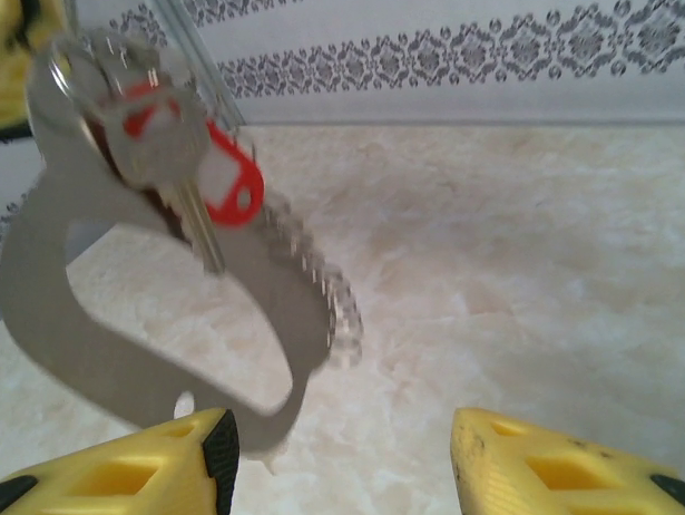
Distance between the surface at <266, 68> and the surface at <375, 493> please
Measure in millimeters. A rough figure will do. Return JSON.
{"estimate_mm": 674}
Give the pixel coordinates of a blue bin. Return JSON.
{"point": null}
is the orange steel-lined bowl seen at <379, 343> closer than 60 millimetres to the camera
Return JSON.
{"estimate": null}
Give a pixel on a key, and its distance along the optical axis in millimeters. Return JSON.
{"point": [172, 155], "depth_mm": 106}
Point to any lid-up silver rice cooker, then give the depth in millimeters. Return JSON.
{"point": null, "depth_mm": null}
